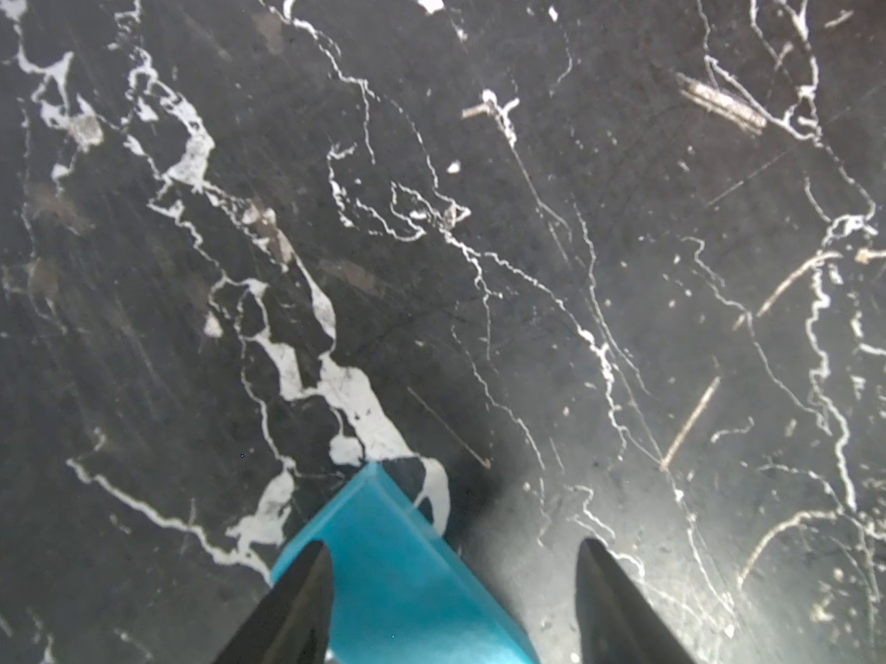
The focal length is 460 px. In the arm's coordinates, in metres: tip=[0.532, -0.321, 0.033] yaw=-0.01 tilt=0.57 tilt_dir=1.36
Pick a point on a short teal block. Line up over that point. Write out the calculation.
Short teal block: pixel (418, 615)
Going straight down, the gripper lands at: (453, 551)
Error right in the image ≈ -0.008 m
Error up in the image ≈ -0.010 m
Image right, in the arm's axes = (cos(yaw), sin(yaw)) = (cos(-0.01), sin(-0.01)) = (1.000, -0.010)
Image up, in the arm's axes = (-sin(yaw), cos(yaw)) = (0.010, 1.000)
Move = error right * image right + error up * image up = -0.008 * (1.000, -0.010) + (-0.010) * (0.010, 1.000) = (-0.008, -0.010) m
New position = tip + move = (0.532, -0.321) + (-0.008, -0.010) = (0.524, -0.331) m
Distance to move = sqrt((-0.008)^2 + (-0.010)^2) = 0.013 m
Already lined up (within 0.02 m)? 0.013 < 0.02, so yes
